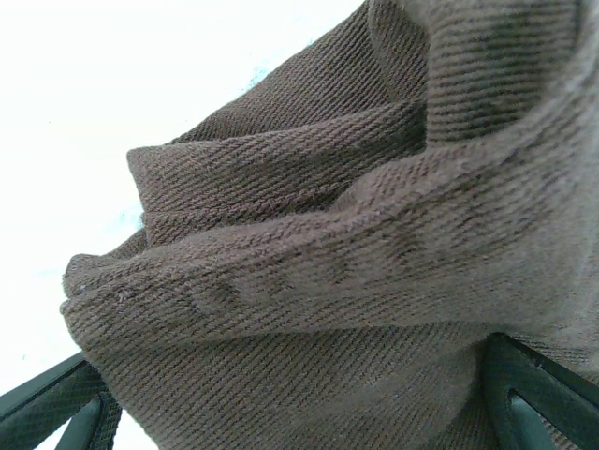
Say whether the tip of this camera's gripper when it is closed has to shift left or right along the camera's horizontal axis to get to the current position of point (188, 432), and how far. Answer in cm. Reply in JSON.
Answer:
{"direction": "left", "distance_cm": 2.4}

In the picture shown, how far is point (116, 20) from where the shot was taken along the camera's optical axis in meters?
0.12

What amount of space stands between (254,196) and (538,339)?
0.07 meters

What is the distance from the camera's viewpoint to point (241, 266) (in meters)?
0.07

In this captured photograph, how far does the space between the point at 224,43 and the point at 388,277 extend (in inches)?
3.71

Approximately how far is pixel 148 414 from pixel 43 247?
0.318ft

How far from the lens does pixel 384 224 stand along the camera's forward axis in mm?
59

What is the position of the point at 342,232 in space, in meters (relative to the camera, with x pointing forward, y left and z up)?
(0.060, -0.007, -0.001)

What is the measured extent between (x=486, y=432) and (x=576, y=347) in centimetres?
3.1

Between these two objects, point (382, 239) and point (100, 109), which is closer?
point (382, 239)

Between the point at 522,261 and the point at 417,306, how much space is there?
0.063ft

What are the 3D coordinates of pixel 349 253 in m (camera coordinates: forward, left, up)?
(0.061, -0.008, -0.004)

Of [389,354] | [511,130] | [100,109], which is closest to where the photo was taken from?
[511,130]

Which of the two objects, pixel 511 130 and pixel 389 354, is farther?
pixel 389 354

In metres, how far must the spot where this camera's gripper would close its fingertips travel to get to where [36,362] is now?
0.12

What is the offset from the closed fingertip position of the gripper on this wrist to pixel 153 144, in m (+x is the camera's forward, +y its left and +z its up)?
(0.030, 0.051, 0.062)

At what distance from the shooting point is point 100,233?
135 mm

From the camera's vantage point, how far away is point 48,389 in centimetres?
6.7

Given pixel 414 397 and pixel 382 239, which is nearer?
pixel 382 239

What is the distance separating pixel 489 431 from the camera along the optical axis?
0.09m

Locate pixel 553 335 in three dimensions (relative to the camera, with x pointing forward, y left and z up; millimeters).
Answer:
(85, -60, -25)

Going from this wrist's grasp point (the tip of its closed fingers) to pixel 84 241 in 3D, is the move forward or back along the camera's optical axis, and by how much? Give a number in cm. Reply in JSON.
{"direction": "forward", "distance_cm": 4.0}

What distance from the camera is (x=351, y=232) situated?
0.06m

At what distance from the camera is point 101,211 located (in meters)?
0.13

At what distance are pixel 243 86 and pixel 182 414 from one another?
0.10m

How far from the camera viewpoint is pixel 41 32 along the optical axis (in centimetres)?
12.1

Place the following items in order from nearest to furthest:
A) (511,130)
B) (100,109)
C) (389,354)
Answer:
(511,130) → (389,354) → (100,109)
